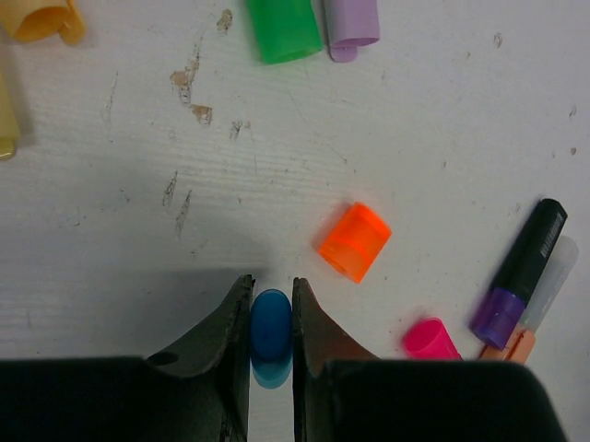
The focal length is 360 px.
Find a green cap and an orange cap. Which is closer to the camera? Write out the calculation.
Green cap: at (286, 27), depth ≈ 14.1 cm
Orange cap: at (351, 248), depth ≈ 16.6 cm
Depths: 14.1 < 16.6
Closer to the camera: green cap
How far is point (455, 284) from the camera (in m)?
0.218
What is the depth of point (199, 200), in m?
0.146
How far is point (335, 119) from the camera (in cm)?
16.9
